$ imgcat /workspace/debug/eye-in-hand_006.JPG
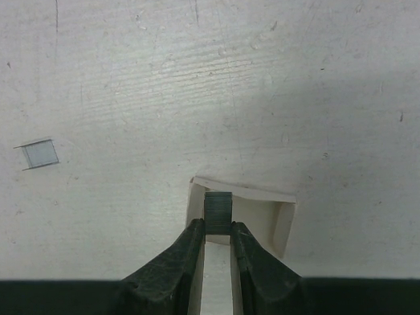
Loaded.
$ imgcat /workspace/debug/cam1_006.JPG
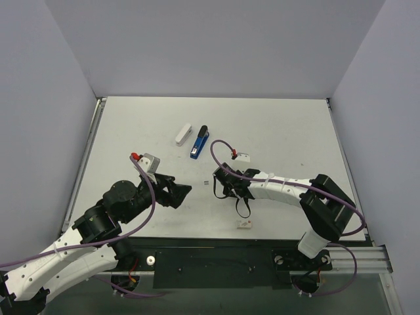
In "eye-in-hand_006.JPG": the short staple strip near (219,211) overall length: 2.1cm.
